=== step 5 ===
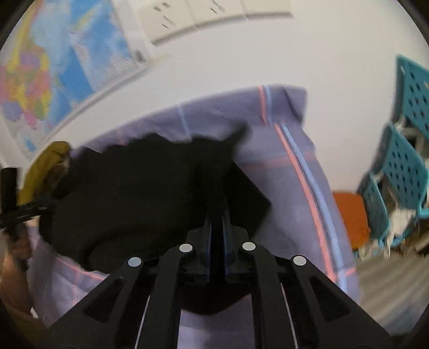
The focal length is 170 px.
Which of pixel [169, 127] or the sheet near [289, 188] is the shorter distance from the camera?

the sheet near [289, 188]

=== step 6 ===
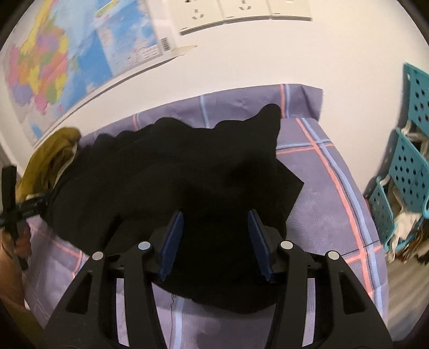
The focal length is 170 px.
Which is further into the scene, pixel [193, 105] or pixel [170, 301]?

pixel [193, 105]

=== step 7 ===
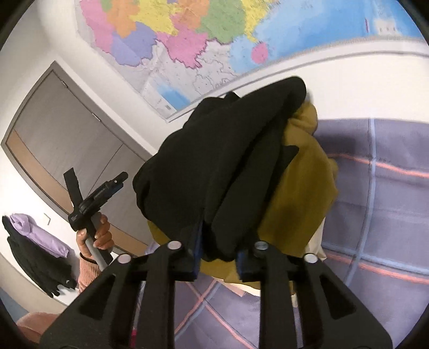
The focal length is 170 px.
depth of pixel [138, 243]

approximately 49.2 in

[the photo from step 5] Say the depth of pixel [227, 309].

approximately 3.9 in

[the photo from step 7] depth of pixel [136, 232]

approximately 48.8 in

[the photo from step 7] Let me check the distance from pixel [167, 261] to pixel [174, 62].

approximately 15.0 in

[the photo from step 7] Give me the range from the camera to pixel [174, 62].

approximately 11.8 in

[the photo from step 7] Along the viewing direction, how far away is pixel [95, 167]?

approximately 40.3 in

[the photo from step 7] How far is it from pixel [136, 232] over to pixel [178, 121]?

approximately 43.3 in

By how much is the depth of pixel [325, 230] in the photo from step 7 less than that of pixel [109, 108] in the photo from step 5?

5.0 in

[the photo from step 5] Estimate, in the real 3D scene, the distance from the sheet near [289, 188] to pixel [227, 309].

approximately 5.1 in

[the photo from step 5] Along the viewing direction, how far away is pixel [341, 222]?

approximately 4.5 in

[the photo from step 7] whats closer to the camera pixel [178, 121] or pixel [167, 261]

pixel [167, 261]

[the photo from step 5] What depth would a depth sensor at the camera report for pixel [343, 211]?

approximately 16.4 in

